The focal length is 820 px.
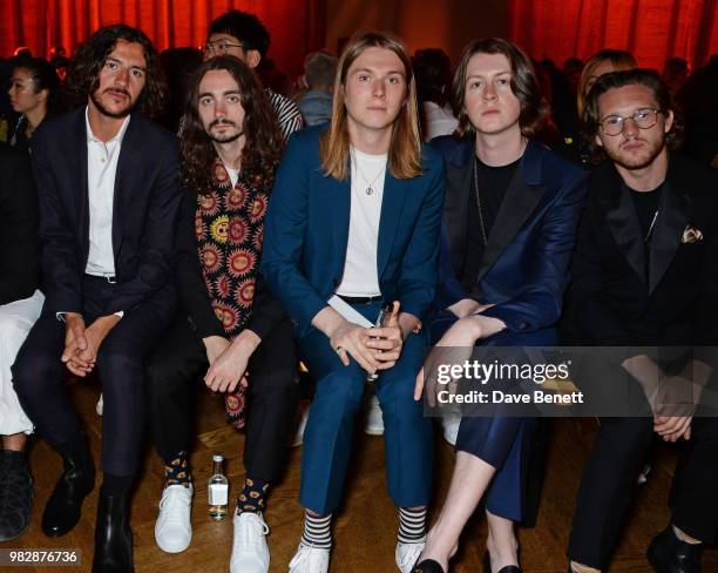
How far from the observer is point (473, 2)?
10.0 meters

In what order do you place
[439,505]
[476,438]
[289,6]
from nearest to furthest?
[476,438], [439,505], [289,6]

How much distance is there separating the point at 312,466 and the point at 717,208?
1402 mm

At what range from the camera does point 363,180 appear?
2.50 m

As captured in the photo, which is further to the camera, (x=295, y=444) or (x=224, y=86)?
(x=295, y=444)

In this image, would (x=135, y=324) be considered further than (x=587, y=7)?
No

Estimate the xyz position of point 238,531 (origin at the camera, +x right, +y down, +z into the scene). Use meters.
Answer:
(-0.35, 0.70, 2.35)

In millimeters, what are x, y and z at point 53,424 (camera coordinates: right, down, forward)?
(-927, 418, 2480)

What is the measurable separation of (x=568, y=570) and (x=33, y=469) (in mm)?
1768

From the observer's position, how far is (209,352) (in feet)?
8.07

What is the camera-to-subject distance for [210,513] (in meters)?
2.58

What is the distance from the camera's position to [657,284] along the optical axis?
95.9 inches

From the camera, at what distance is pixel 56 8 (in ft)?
29.7

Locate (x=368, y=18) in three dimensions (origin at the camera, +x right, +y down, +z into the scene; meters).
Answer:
(0.12, -3.27, 9.98)

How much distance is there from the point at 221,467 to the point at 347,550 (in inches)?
19.4

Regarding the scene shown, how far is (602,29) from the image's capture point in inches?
390

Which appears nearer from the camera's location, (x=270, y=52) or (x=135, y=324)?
(x=135, y=324)

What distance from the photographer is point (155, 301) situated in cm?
259

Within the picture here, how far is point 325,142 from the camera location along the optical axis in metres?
2.47

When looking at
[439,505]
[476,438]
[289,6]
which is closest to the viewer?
[476,438]

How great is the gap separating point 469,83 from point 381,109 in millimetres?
302

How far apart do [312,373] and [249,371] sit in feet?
0.72

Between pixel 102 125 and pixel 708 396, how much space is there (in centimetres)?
202
